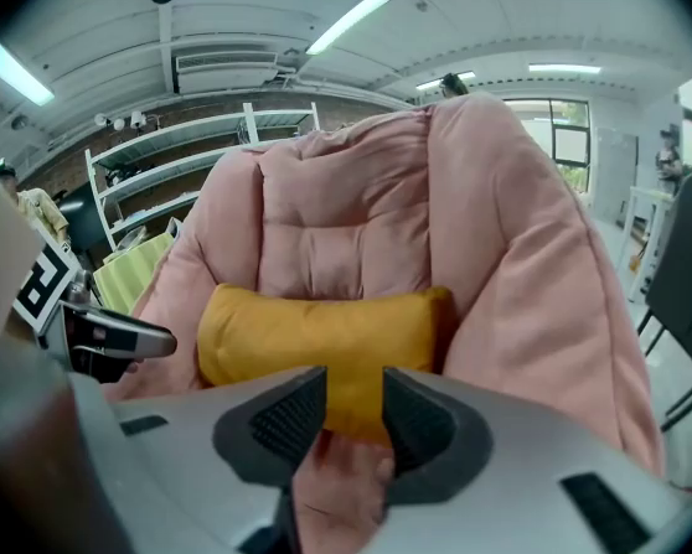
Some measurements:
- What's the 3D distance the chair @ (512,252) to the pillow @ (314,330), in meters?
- Roughly 0.210 meters
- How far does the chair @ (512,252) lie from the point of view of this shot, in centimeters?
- Roughly 13.4 centimeters
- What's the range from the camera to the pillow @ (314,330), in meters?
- Roughly 0.196 meters
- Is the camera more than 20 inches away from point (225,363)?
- No
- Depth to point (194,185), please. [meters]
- Roughly 2.025 meters
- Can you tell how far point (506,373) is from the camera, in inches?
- Roughly 3.8 inches
